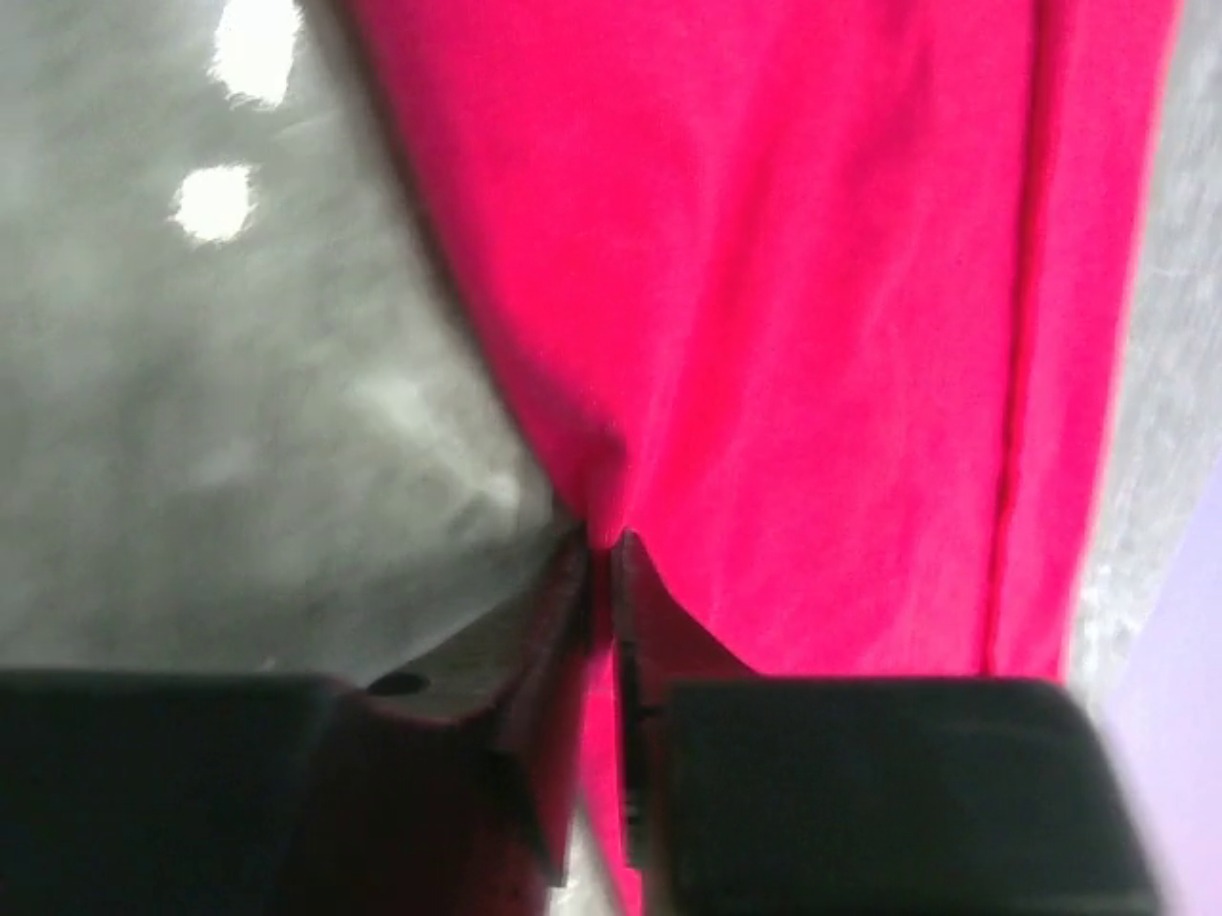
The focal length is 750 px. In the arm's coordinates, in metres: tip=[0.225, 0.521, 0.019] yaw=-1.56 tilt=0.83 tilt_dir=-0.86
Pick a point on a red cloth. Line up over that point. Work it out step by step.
Red cloth: at (787, 256)
Going straight down, the gripper lands at: (592, 543)
Gap right in the picture ≈ 0.050 m
Gap up in the picture ≈ 0.052 m
Picture right, in the arm's axes = (cos(yaw), sin(yaw)) = (cos(-1.56), sin(-1.56)) = (0.011, -1.000)
Picture up, in the arm's axes = (-sin(yaw), cos(yaw)) = (1.000, 0.011)
Move = gap right * picture right + gap up * picture up = 0.050 * (0.011, -1.000) + 0.052 * (1.000, 0.011) = (0.053, -0.049) m
Target = tip + move = (0.225, 0.521) + (0.053, -0.049) = (0.278, 0.472) m
Distance to move = sqrt(0.053^2 + (-0.049)^2) = 0.072 m
Already lined up (within 0.02 m)? 0.072 >= 0.02, so no
